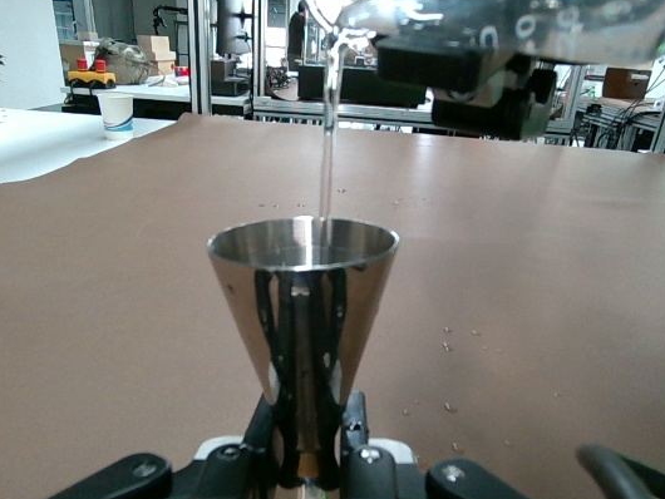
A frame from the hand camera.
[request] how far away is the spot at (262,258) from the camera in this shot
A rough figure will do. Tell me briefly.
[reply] Around 13 cm.
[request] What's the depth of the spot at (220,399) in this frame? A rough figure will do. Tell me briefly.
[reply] The depth is 27 cm.
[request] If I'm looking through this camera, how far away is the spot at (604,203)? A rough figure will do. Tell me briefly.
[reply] Somewhere near 72 cm.
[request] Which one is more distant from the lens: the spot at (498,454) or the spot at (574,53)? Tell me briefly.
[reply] It would be the spot at (498,454).
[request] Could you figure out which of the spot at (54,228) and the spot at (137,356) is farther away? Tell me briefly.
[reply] Farther: the spot at (54,228)
